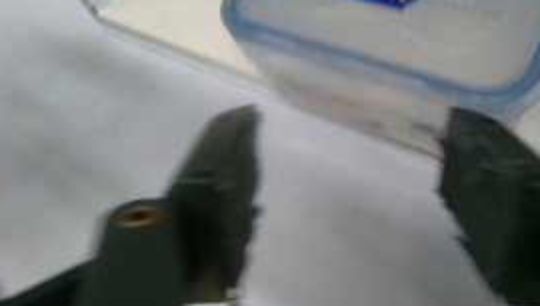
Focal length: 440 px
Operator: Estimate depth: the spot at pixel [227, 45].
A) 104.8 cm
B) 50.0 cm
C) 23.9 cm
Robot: C
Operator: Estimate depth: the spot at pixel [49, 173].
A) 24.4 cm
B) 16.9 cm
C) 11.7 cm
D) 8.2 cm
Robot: A
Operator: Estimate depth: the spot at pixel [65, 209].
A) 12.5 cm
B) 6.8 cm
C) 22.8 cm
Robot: C
